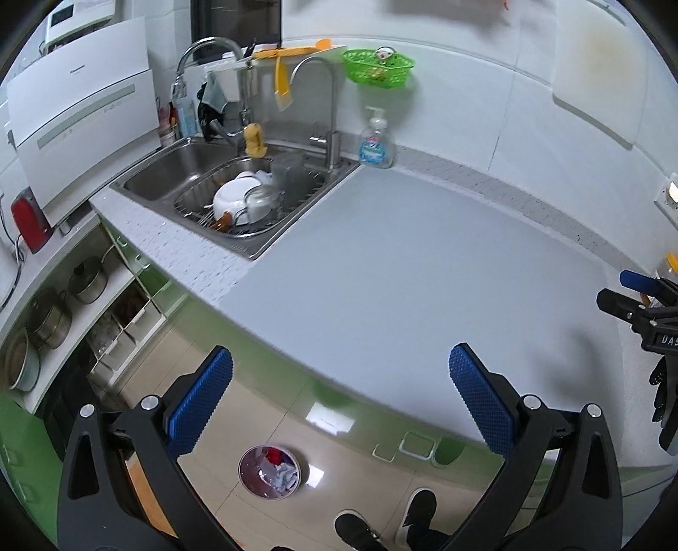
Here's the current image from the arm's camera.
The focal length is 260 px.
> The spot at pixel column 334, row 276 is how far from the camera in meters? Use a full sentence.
The spot at pixel column 334, row 276 has a depth from the camera of 0.371 meters.
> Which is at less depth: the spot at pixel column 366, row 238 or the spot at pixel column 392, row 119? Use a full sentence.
When the spot at pixel column 366, row 238 and the spot at pixel column 392, row 119 are compared by distance to the camera, the closer is the spot at pixel column 366, row 238.
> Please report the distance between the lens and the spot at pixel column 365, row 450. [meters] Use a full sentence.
From the lens, the spot at pixel column 365, row 450 is about 0.857 meters away.
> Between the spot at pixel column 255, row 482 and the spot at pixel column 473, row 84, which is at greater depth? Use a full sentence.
Of the spot at pixel column 255, row 482 and the spot at pixel column 473, row 84, the one with the larger depth is the spot at pixel column 255, row 482.
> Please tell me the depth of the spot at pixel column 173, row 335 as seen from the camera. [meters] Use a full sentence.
The camera is separated from the spot at pixel column 173, row 335 by 1.154 meters.
